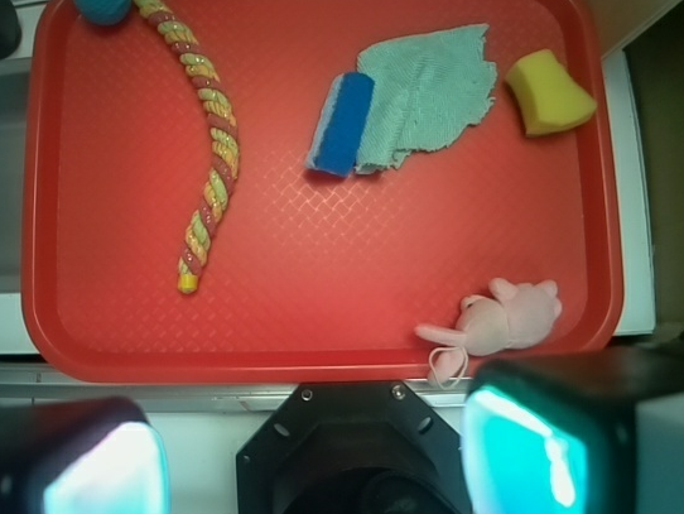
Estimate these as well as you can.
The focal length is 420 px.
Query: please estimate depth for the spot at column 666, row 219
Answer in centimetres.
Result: About 31.0 cm
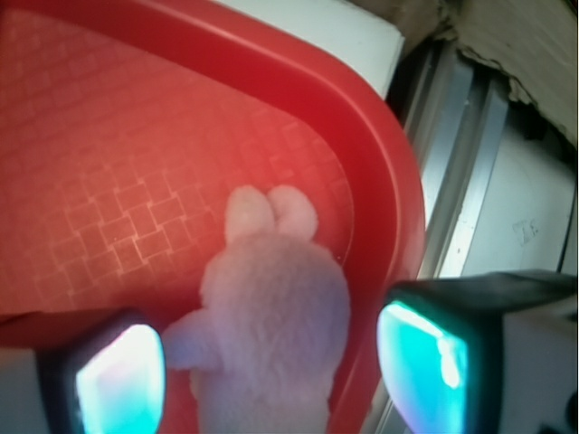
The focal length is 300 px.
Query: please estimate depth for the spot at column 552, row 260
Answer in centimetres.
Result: About 14.7 cm
